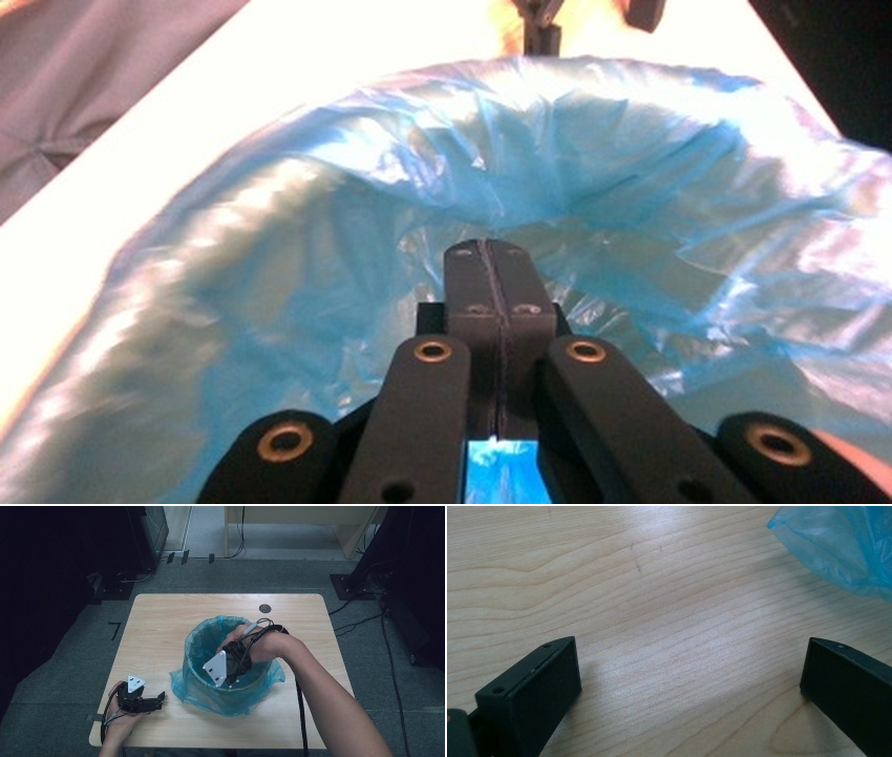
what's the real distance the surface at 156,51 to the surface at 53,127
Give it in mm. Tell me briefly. Around 79 mm.
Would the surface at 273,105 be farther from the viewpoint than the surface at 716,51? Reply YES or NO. NO
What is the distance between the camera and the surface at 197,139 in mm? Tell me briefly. Maybe 242 mm.
